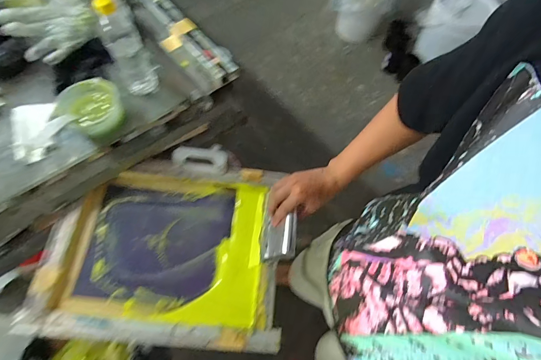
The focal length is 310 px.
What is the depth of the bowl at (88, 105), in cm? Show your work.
Endpoints: (52, 113), (125, 113)
Real size ≈ 15.4 cm
Size in pixels = 125 − 52 = 73 px
Distance from the camera = focal length × real size ÷ size in pixels = 310 × 15.4 ÷ 73 = 65.4 cm
